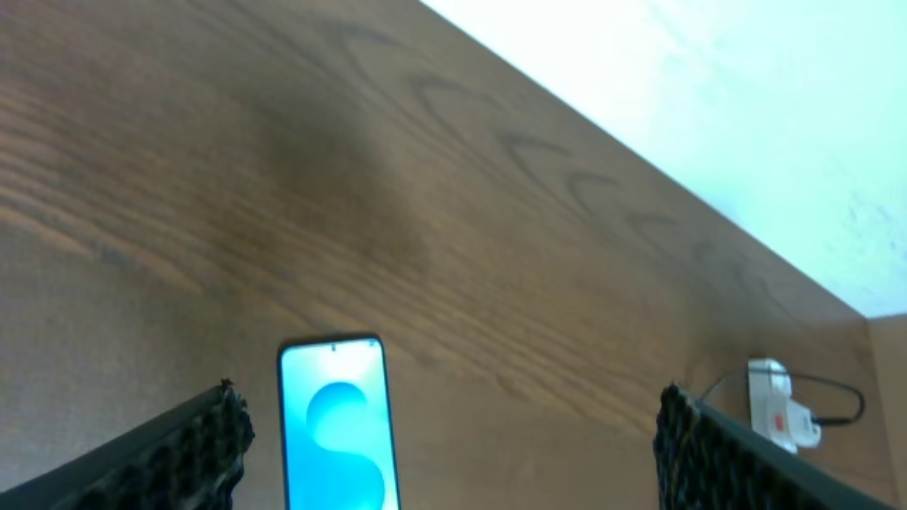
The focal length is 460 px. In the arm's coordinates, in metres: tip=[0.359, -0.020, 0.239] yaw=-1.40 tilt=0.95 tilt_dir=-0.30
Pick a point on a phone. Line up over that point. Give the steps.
Phone: at (332, 369)
Where the gripper would land: (246, 419)
Offset right in the image ≈ 0.050 m
Offset up in the image ≈ 0.034 m
Image right, in the arm's axes = (cos(yaw), sin(yaw)) = (cos(-1.40), sin(-1.40)) = (0.170, -0.985)
Image up, in the arm's axes = (-sin(yaw), cos(yaw)) = (0.985, 0.170)
Move = offset right × image right + offset up × image up = 0.050 × (0.170, -0.985) + 0.034 × (0.985, 0.170) = (0.042, -0.043) m
Goal = tip + move = (0.359, -0.020) + (0.042, -0.043) = (0.401, -0.063) m
Distance to move = √(0.042² + (-0.043)²) = 0.060 m
Already lined up (within 0.02 m)? 0.060 ≥ 0.02, so no
